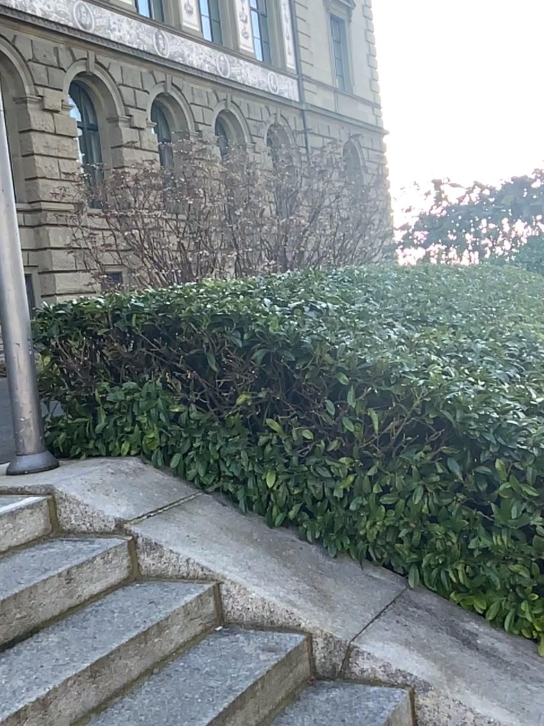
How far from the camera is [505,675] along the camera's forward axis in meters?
3.07

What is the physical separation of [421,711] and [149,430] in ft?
5.51

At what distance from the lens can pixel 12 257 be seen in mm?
3884

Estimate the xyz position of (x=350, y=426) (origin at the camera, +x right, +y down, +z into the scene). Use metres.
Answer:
(0.30, 0.24, 3.59)

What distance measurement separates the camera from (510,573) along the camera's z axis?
333cm

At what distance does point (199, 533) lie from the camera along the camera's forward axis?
3505 millimetres

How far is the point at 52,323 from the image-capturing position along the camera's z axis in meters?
4.28

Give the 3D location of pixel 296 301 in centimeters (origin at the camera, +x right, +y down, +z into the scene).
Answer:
(11, -27, 414)

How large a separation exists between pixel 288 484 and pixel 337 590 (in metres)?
0.51

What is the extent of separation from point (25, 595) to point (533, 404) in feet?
6.58

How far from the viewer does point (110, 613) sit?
291 cm

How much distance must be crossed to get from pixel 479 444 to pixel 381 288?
1.39 meters

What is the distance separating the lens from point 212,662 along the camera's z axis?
9.43ft

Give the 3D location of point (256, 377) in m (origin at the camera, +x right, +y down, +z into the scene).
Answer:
(-0.06, 0.06, 3.79)

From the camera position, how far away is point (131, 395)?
4058mm

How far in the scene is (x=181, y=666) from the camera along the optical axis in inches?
112
